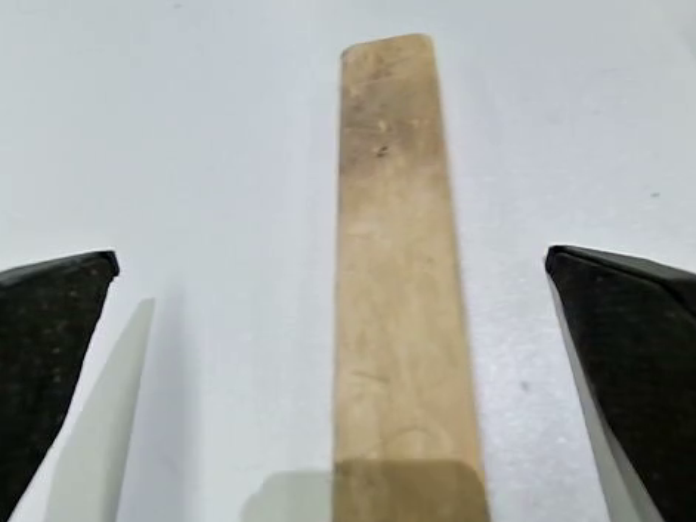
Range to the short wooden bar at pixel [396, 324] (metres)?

approximately 0.087 m

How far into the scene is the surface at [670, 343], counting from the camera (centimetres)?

approximately 6.3 cm

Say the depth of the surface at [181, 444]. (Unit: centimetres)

approximately 9.4 cm

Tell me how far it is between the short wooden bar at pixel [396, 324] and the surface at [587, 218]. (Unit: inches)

approximately 1.9 in

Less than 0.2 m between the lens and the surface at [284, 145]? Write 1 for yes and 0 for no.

1

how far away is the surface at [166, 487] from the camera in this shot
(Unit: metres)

approximately 0.091 m

